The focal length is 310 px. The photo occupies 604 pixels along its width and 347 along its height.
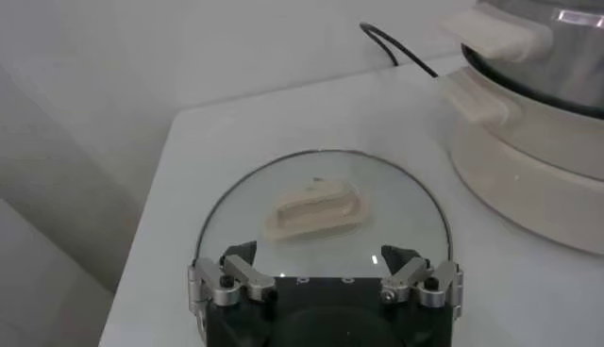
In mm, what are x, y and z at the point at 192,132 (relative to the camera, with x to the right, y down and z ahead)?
(-192, -81, 543)

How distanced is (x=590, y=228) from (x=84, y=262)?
3.211 feet

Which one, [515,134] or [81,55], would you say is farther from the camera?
[81,55]

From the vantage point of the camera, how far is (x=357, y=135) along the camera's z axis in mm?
464

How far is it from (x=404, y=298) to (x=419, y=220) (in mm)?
199

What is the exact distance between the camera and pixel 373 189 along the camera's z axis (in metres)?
0.377

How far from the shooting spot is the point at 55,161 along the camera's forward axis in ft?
1.989

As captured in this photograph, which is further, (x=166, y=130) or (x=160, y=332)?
(x=166, y=130)

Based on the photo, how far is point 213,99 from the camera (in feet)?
1.929

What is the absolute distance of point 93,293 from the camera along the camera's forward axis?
0.649 m

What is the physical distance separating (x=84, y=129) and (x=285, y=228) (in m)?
0.485

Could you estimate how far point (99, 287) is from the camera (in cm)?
66.9

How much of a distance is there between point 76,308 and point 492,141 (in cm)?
74.9

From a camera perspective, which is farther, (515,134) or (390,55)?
(390,55)

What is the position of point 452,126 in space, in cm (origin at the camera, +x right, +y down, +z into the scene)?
(21.2, -7.3, 43.8)

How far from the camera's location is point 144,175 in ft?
2.168

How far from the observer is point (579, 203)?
25.6 centimetres

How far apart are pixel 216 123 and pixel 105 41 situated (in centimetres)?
21.2

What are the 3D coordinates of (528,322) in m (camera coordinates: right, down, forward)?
(0.182, 0.116, 0.248)

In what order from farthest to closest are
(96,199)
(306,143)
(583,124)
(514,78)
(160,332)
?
(96,199) → (306,143) → (160,332) → (514,78) → (583,124)

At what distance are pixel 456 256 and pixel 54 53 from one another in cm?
63.9

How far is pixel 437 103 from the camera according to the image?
49.3cm

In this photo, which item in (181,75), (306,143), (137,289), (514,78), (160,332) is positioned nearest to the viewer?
(514,78)
